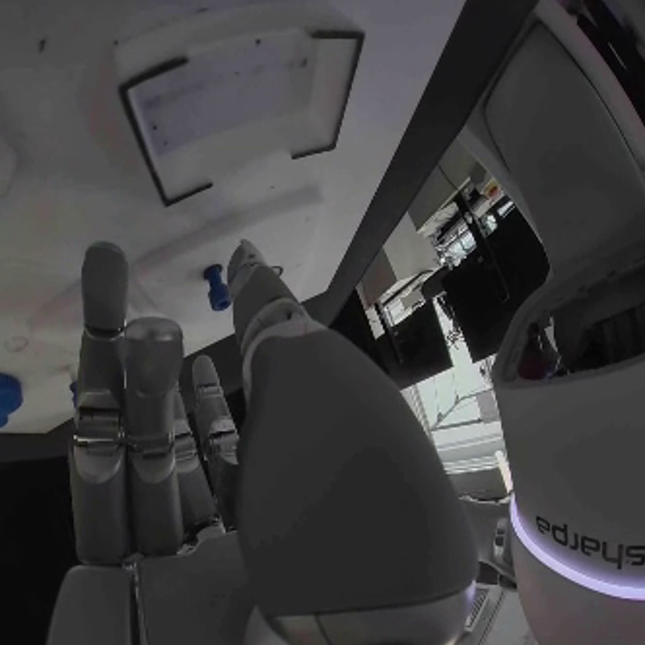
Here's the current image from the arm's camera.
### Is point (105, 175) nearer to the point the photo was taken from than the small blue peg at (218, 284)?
Yes.

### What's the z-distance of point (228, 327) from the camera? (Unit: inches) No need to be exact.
10 in from the camera.

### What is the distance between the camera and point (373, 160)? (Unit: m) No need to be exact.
Around 0.15 m.

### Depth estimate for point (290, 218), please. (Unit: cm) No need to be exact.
Depth: 15 cm.

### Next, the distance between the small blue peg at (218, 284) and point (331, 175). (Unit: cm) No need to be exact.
Best guess: 8 cm.

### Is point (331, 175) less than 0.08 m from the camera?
No.

